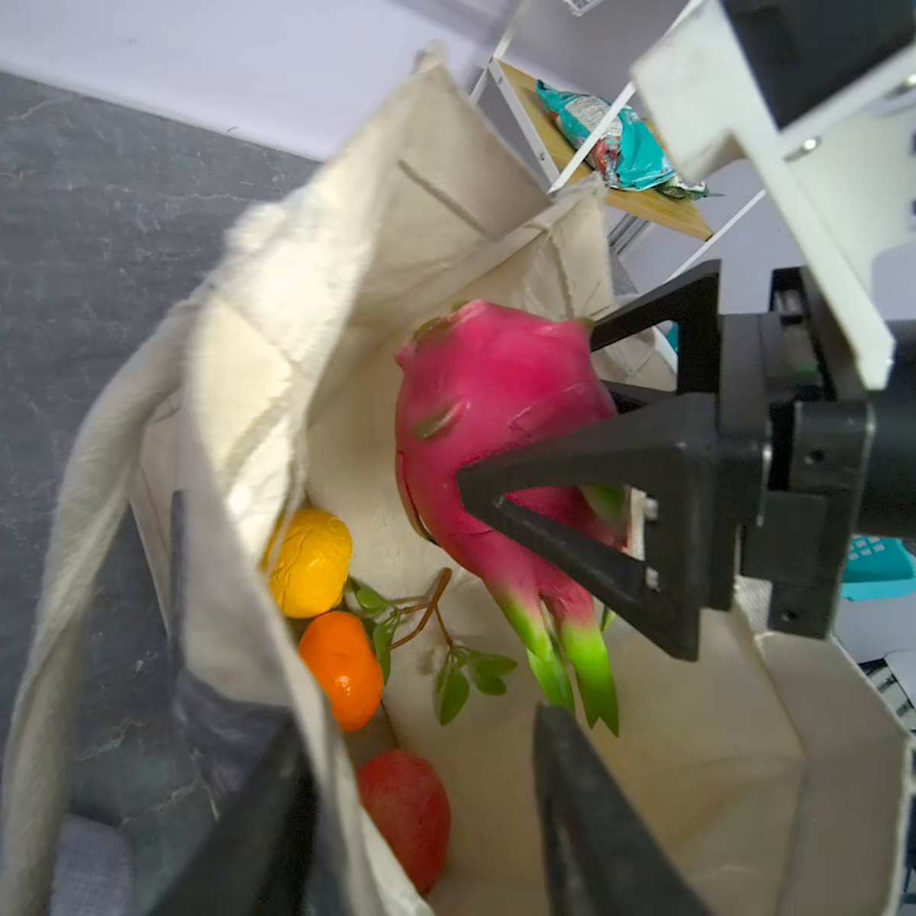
To find the magenta dragon fruit at [476, 372] in the image after spotting the yellow citrus, should I look left or right? Right.
In the camera view, does sliding the yellow citrus toward the magenta dragon fruit at [476, 372] mean moving it left or right? Right.
For a loop over y counting up from 0 in top-left-origin pixel coordinates, which is reached first, the magenta dragon fruit at [476, 372] or the yellow citrus? The magenta dragon fruit.
Assuming the magenta dragon fruit at [476, 372] and the yellow citrus were identical in real size, which would cover fewer pixels, the yellow citrus or the magenta dragon fruit at [476, 372]? The yellow citrus.
If a flash went off at the camera, which object would its light reach first, the magenta dragon fruit at [476, 372] or the red fruit at [406, 817]? The magenta dragon fruit.
